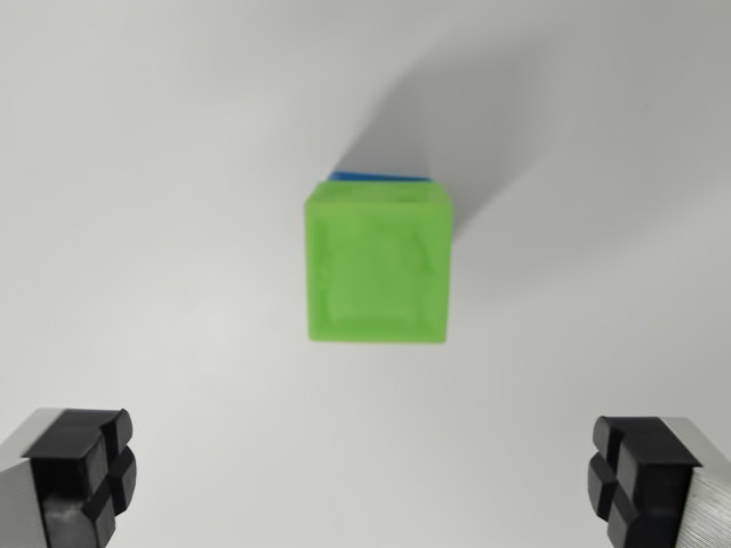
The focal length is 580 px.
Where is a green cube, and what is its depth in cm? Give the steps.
Pixel: (379, 236)
Edge pixels: (308, 260), (449, 262)
Apparent size = √((449 − 308)² + (262 − 260)²) = 141 px
Real size ≈ 5.2 cm
Depth = focal length × real size / apparent size = 580 × 5.2 / 141 = 21.4 cm
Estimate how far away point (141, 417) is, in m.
0.349
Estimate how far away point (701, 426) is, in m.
0.345
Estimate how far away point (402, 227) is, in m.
0.211
